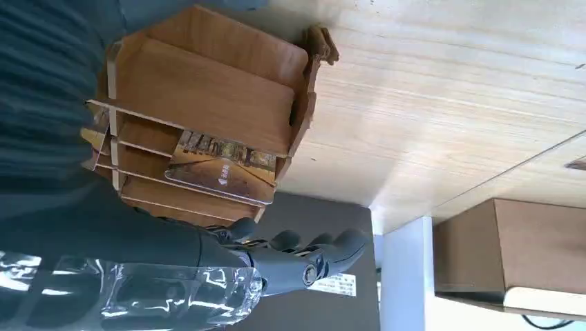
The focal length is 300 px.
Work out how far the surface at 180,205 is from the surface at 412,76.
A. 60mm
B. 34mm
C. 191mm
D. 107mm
C

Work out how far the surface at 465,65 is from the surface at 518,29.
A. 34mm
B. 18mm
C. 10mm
A

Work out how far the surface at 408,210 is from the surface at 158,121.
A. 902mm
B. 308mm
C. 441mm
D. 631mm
C

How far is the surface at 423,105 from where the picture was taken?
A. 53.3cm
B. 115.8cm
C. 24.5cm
C

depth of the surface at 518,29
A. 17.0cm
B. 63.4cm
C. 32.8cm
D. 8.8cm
A

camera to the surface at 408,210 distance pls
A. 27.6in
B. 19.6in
B

